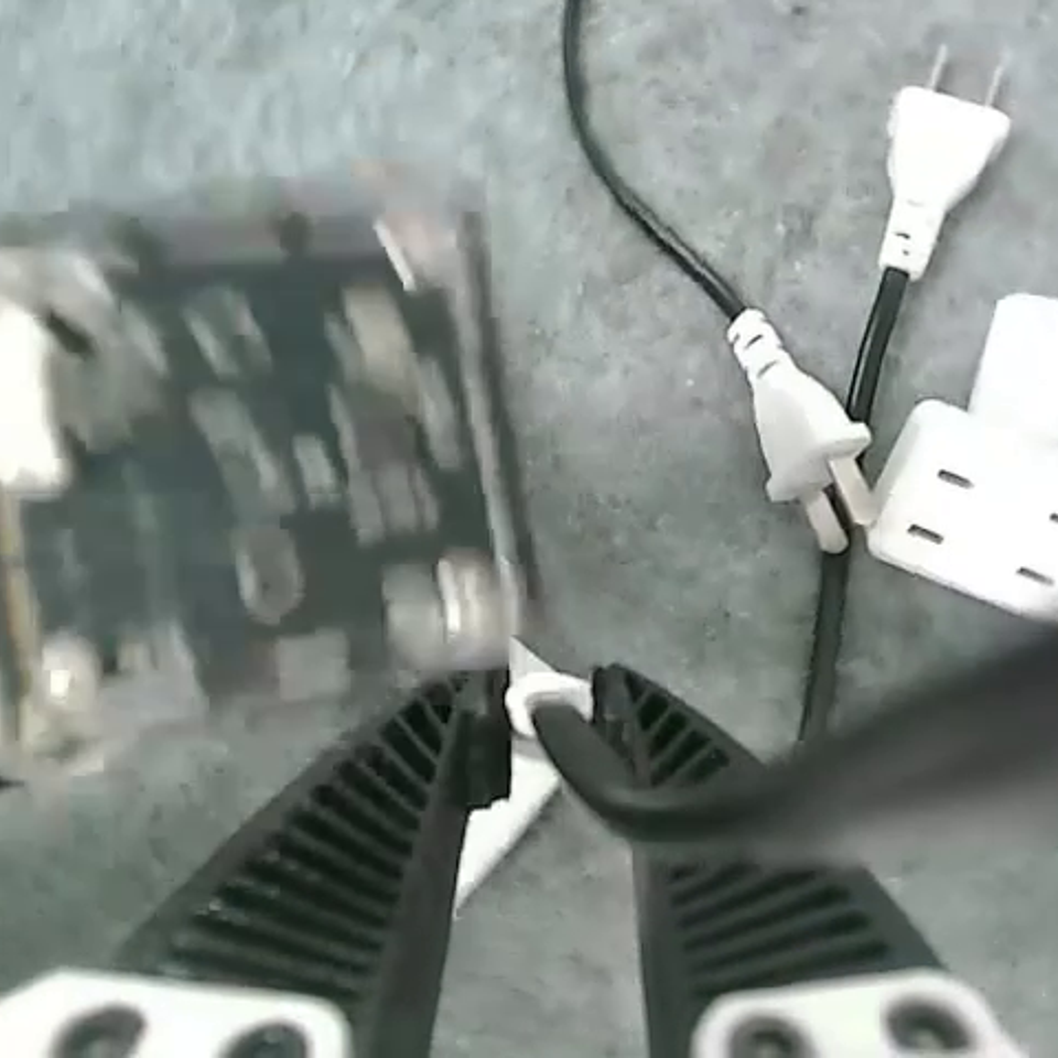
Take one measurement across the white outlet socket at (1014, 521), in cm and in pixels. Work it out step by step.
Actual size ~ 3.2 cm
Edges: (983, 600), (1045, 446)
Apparent size = sqrt((1045 - 983)**2 + (600 - 446)**2) = 166 px
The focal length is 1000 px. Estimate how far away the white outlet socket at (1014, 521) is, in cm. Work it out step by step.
Depth = focal length * actual size / apparent size = 1000 * 3.2 / 166 = 19.3 cm
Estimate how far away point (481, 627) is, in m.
0.215
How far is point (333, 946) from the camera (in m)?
0.084
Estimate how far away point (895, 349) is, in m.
0.214
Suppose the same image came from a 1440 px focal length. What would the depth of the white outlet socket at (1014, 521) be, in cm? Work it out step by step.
Depth = focal length * actual size / apparent size = 1440 * 3.2 / 166 = 27.8 cm
